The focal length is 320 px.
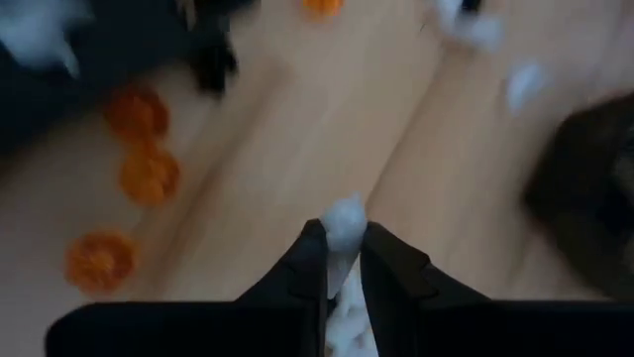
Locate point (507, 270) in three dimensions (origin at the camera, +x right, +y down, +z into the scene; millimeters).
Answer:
(134, 63, 226)

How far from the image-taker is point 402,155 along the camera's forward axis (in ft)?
0.61

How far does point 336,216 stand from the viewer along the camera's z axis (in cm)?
10.2

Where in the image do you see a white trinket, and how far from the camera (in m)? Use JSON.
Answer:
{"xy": [345, 223], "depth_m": 0.100}

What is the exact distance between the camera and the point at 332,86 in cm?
16.7

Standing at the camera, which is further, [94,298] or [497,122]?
[497,122]

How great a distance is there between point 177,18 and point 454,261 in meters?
0.20

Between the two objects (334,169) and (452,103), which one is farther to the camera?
(452,103)

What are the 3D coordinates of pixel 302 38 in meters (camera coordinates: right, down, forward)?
(-0.008, -0.072, 0.160)

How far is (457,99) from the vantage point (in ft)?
0.67

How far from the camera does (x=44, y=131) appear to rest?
4.55 inches

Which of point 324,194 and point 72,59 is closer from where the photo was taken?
point 72,59

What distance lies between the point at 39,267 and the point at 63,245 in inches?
0.42

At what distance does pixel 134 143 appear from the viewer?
0.13 metres

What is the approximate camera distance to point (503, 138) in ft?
0.73

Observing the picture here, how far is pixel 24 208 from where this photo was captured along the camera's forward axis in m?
0.12

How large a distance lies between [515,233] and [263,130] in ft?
0.64

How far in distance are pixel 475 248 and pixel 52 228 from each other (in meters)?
0.23
